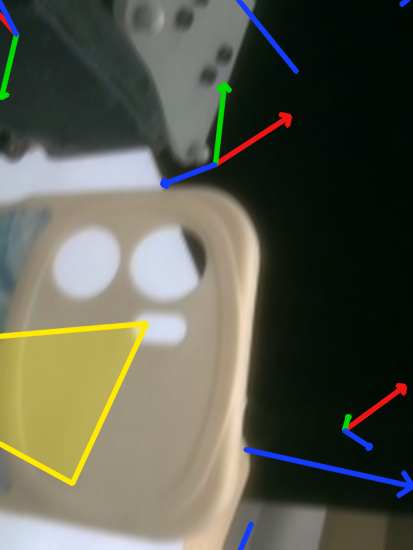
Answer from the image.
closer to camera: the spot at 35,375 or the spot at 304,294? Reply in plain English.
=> The spot at 35,375 is closest.
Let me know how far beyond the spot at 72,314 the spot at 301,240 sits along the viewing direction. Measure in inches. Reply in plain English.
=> My estimate is 40.4 in.
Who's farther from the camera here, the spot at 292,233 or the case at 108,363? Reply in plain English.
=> My answer is the spot at 292,233.
